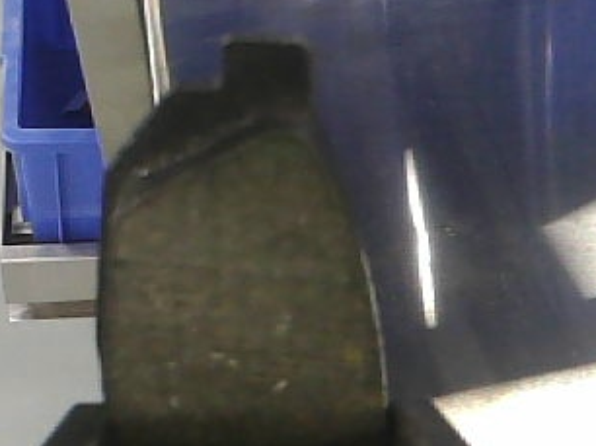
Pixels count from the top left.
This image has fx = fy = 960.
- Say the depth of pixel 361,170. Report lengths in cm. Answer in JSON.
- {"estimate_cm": 40.9}
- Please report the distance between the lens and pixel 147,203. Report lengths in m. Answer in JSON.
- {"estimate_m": 0.109}
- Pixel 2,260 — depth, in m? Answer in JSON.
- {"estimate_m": 1.067}
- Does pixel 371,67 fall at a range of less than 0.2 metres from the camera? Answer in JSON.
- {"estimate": false}
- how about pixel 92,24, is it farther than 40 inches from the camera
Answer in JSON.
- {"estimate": false}
